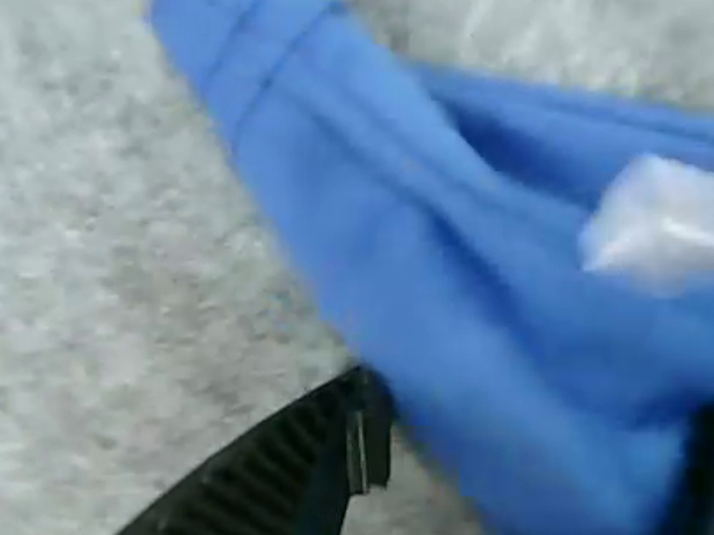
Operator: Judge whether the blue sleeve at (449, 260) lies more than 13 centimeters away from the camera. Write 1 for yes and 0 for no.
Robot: 0
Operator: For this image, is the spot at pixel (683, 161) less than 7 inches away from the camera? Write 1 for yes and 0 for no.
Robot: 1
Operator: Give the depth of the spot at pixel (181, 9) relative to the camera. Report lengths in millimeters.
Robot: 100 millimeters
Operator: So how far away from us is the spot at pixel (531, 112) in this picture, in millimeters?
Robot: 99 millimeters
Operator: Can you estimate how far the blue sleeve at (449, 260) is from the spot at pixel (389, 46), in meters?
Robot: 0.028 meters
